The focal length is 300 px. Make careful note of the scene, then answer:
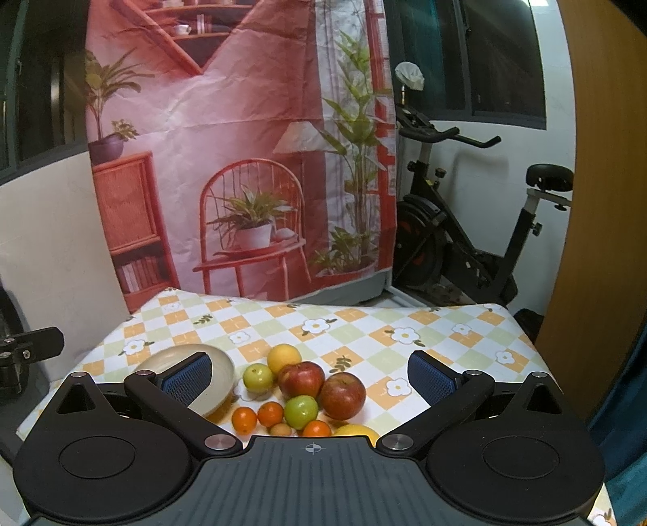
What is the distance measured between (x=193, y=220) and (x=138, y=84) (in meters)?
0.517

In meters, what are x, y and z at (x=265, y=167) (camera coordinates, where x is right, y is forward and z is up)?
(-0.158, 1.018, 0.412)

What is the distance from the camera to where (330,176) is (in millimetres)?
1167

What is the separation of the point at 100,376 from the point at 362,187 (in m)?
1.184

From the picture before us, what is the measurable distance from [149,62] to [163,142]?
0.966 ft

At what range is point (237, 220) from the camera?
3.412 ft

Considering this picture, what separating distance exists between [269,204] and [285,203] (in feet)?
0.213

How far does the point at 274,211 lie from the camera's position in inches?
43.39

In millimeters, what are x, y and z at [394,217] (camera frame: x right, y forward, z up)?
(409, 1406, 319)

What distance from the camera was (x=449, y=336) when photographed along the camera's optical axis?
1.759ft

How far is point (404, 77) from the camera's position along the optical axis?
1.411m

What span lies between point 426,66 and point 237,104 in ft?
4.536

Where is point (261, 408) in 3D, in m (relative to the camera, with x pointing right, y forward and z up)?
(-0.067, 0.387, -0.172)

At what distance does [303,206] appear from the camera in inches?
45.54

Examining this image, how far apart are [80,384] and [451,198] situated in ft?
5.649

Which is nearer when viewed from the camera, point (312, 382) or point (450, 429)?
point (450, 429)

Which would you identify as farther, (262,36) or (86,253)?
(86,253)

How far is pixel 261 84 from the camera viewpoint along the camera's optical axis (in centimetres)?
88.5

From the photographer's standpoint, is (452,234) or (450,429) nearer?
(450,429)

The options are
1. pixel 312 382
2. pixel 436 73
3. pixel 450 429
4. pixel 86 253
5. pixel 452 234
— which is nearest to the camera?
pixel 450 429

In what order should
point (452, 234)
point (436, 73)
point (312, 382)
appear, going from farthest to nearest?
point (436, 73)
point (452, 234)
point (312, 382)

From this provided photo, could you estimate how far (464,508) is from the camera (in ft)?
0.117

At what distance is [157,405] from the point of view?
0.221ft
